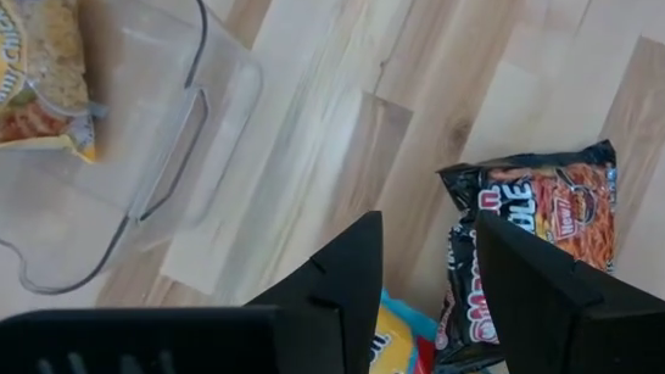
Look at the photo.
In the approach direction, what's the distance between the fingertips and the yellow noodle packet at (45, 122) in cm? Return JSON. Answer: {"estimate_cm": 15.2}
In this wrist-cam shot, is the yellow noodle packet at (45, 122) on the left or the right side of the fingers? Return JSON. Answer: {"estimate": "left"}
